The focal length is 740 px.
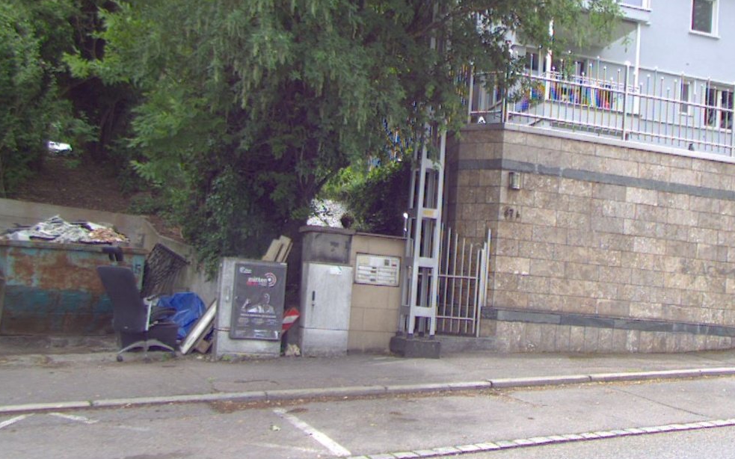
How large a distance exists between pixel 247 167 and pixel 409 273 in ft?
9.07

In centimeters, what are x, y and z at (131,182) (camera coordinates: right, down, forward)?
(-524, -99, 1673)

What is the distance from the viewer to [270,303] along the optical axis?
9176 mm

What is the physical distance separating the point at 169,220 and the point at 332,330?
6.09 m

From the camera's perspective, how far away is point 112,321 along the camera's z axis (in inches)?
348

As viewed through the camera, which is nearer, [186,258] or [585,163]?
[585,163]

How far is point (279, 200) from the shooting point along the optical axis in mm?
10474

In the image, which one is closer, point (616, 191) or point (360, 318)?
point (360, 318)

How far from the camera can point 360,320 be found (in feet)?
32.8

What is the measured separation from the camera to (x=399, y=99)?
9.41 m

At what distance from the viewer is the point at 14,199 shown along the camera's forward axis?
1408cm

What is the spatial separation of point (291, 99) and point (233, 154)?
1.38m

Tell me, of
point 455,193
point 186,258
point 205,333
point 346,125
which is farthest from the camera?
point 186,258

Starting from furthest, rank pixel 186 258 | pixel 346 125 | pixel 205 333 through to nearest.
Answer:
pixel 186 258 > pixel 205 333 > pixel 346 125

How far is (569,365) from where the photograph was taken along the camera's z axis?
365 inches

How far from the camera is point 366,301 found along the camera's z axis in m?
10.0

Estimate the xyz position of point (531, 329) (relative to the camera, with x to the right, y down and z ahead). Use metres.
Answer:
(2.53, 1.48, 11.18)

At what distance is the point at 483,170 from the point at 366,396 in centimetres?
503

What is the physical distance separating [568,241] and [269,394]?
6.16 metres

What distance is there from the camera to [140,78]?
8843 mm

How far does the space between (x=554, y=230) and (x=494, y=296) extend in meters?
1.42

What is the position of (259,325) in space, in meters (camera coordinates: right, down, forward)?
(-1.32, 1.15, 9.11)
